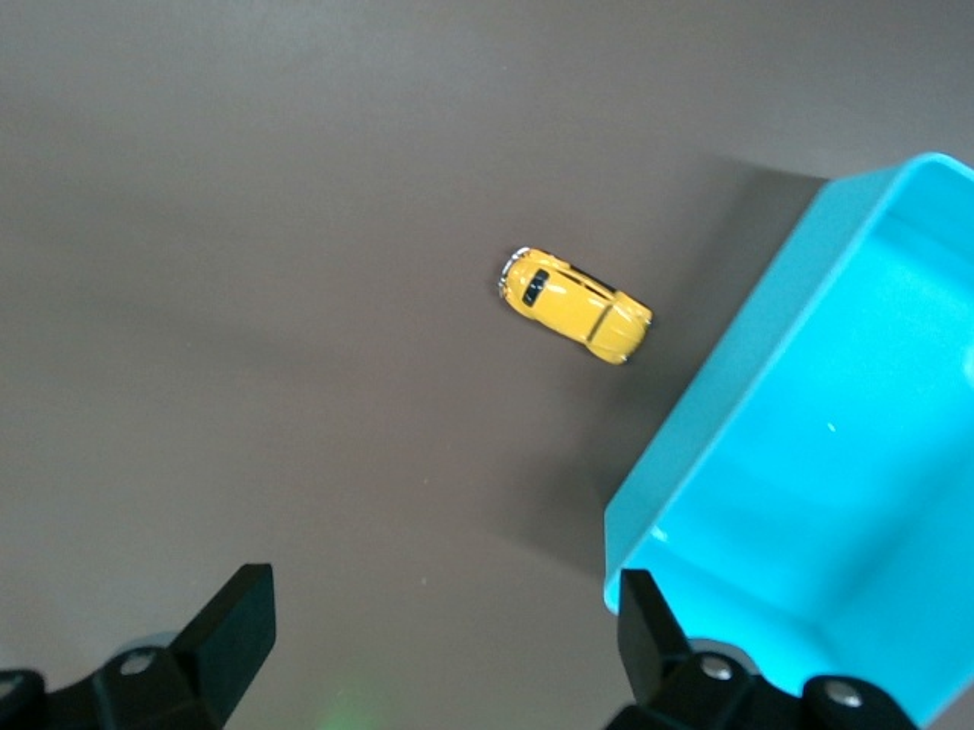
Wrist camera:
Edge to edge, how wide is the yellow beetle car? 4.3 centimeters
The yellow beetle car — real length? 10.7 centimeters
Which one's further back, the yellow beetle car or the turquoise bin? the turquoise bin
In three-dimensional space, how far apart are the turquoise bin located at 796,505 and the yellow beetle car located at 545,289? 26.5 centimeters
